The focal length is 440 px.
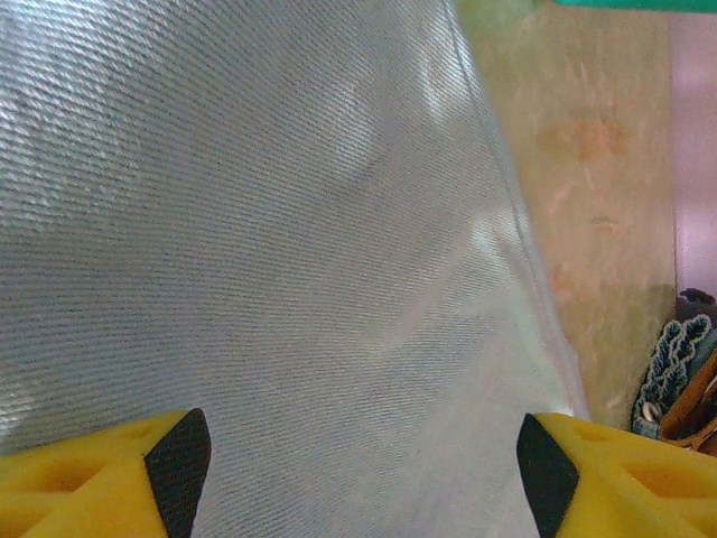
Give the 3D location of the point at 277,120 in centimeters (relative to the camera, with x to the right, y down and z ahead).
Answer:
(-2.4, -4.4, 13.1)

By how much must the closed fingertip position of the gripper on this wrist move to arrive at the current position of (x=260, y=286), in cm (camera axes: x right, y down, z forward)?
(-3.1, -2.4, 3.9)

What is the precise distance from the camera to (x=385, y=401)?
191 millimetres

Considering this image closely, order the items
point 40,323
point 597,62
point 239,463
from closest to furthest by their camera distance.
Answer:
point 40,323 → point 239,463 → point 597,62

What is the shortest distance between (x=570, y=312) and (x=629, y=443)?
0.952 feet

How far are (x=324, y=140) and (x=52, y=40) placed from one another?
76 mm

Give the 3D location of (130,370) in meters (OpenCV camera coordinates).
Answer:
(-0.056, 0.025, 0.108)

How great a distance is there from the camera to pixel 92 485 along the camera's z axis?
6.2 cm

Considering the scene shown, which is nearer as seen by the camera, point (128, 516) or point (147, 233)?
point (128, 516)

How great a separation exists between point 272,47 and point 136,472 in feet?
0.369

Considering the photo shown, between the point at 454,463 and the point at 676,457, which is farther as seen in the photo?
the point at 454,463

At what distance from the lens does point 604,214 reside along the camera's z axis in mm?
357

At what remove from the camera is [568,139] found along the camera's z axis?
0.284 meters

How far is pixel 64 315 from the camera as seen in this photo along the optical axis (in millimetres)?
96

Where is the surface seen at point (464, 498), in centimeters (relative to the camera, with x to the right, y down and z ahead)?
(6.3, 13.6, 25.9)

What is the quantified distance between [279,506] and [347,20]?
166 mm

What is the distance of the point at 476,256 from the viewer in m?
0.224

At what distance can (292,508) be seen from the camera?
6.19 inches

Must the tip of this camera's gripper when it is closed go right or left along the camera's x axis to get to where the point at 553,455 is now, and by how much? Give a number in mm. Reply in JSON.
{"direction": "right", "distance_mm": 34}

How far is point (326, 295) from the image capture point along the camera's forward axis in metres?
0.156

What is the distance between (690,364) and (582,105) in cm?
44.4

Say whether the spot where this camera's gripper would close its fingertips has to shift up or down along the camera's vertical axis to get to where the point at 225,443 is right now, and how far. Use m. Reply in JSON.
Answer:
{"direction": "down", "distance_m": 0.023}

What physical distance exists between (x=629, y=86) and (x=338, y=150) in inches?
12.53

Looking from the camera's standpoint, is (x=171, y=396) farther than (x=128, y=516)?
Yes

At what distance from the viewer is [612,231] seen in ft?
1.240

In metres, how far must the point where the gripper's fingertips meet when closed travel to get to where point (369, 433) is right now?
0.099

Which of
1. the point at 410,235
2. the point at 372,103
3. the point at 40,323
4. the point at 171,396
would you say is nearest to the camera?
the point at 40,323
